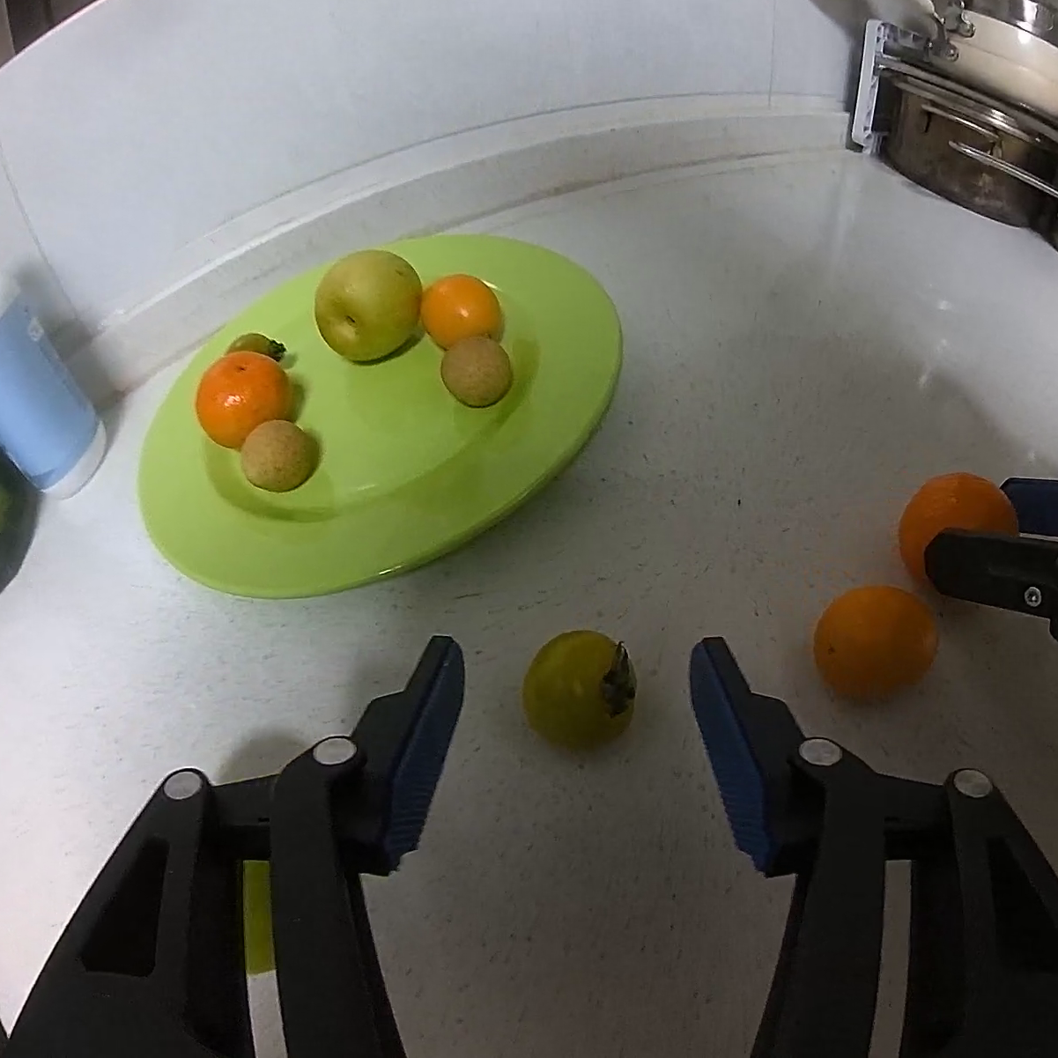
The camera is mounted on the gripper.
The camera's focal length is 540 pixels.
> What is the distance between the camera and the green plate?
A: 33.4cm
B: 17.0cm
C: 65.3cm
B
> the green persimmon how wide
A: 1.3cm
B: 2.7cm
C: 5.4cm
B
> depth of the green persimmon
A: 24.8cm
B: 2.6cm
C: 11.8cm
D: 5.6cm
C
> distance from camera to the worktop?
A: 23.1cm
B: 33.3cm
A
